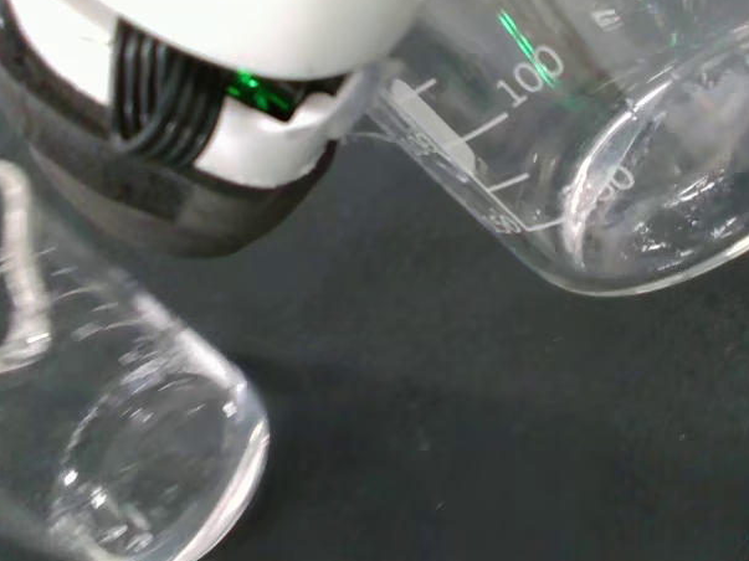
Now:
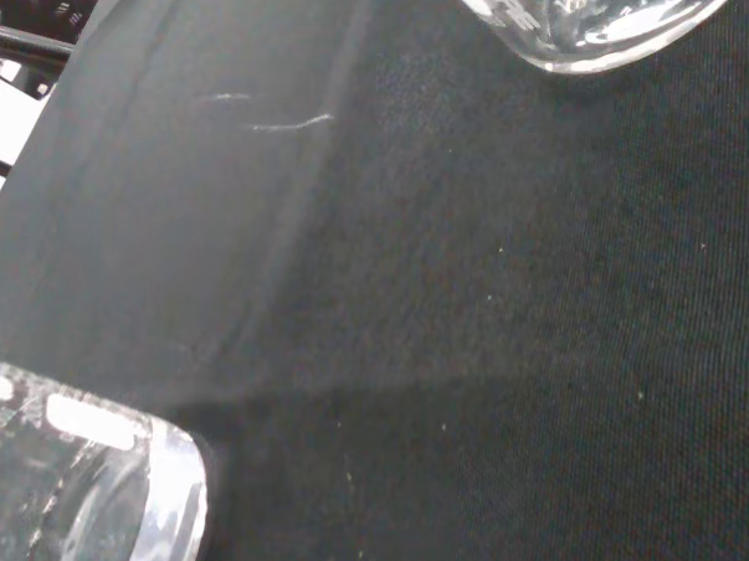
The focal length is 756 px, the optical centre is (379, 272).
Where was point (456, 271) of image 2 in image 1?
[533, 315]
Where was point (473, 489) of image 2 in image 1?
[545, 479]
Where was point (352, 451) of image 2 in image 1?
[427, 430]
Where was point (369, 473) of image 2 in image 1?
[445, 450]
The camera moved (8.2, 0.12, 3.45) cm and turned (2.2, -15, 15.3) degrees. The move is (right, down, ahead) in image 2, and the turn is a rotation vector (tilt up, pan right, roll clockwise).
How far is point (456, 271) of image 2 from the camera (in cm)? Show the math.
Same point in image 1: (533, 315)
Lens distortion: small
Without the rotation = (533, 315) rotated by (-2.2, 15, -15.3) degrees = (765, 275)
Shift in x = 765 − 456 = 309 px
Pixels from centre = 765 − 379 = 386 px
Depth = (focal length × move right − pixels from centre × move ahead) / shift = (756 × 8.2 − 386 × 3.45) / 309 = (6199.2 − 1331.7) / 309 = 4867.5 / 309 = 15.8 cm
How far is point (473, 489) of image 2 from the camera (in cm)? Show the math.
Same point in image 1: (545, 479)
Lens distortion: small
Without the rotation = (545, 479) rotated by (-2.2, 15, -15.3) degrees = (833, 449)
Shift in x = 833 − 473 = 360 px
Pixels from centre = 833 − 379 = 454 px
Depth = (focal length × move right − pixels from centre × move ahead) / shift = (756 × 8.2 − 454 × 3.45) / 360 = (6199.2 − 1566.3) / 360 = 4632.9 / 360 = 12.9 cm
